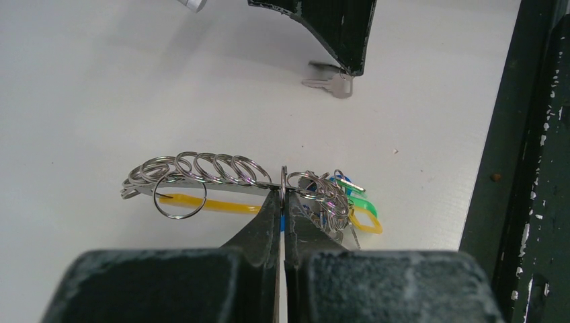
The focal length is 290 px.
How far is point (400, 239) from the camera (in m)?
0.24
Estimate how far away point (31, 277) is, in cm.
27.2
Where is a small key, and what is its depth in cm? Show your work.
Position in the image: (337, 85)
Edges: (303, 84), (352, 86)
Size in pixels = √((352 − 303)² + (86 − 84)²) = 49 px
Physical size ≈ 5.1 cm
Distance from the camera = focal length × physical size ÷ size in pixels = 290 × 5.1 ÷ 49 = 30.2 cm
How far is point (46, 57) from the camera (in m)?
0.38
